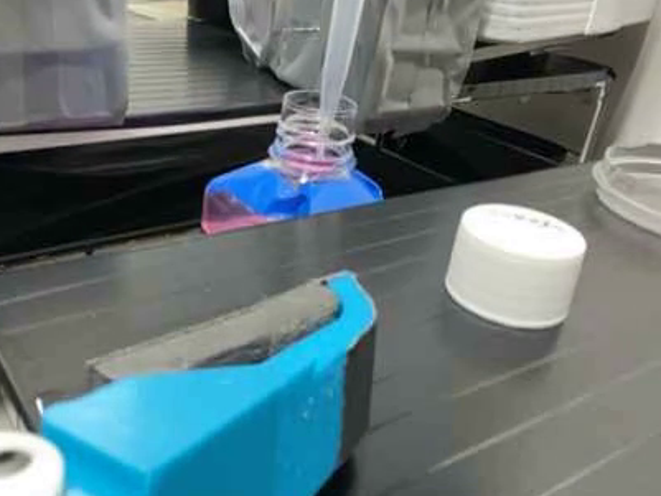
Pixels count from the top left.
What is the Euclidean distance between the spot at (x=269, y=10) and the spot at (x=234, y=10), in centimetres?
roughly 3cm

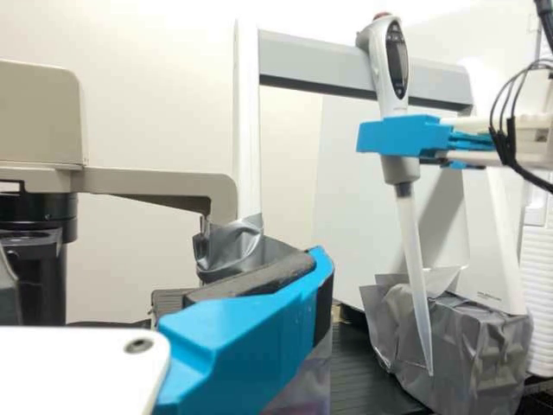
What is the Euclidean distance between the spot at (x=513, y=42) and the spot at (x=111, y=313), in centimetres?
roughly 109cm

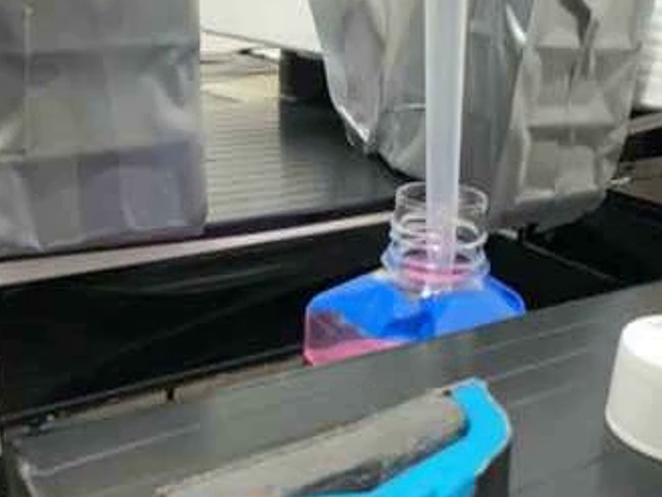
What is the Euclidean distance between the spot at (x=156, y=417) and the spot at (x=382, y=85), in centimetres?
roughly 29cm

